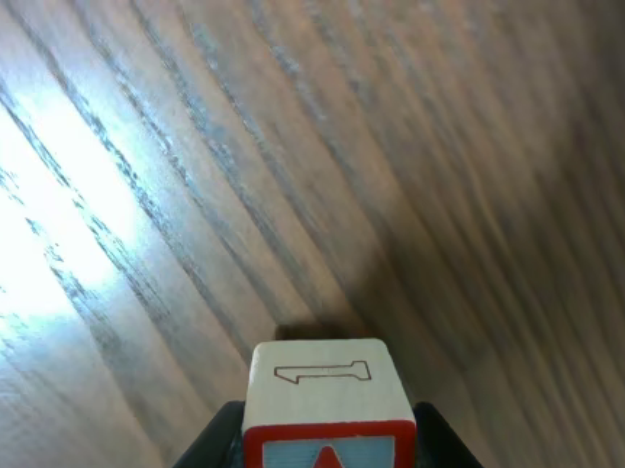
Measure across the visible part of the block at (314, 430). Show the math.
Real size ≈ 2.9 cm
Edges: (242, 430), (415, 430)
Apparent size = 415 - 242 = 173 px
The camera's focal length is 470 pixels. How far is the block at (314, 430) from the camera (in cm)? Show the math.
Distance from the camera = focal length × real size / apparent size = 470 × 2.9 / 173 = 7.9 cm
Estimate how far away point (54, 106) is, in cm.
9.5
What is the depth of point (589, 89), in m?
0.098
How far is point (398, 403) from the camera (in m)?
0.085
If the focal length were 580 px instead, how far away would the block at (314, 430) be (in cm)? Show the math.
Distance from the camera = focal length × real size / apparent size = 580 × 2.9 / 173 = 9.7 cm
